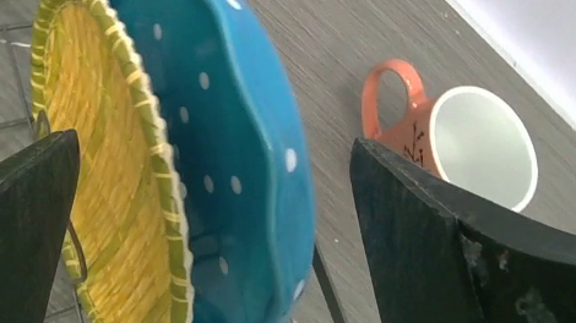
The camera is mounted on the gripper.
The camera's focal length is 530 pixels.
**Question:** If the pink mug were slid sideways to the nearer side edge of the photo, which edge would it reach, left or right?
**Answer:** Right

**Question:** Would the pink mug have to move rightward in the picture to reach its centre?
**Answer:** No

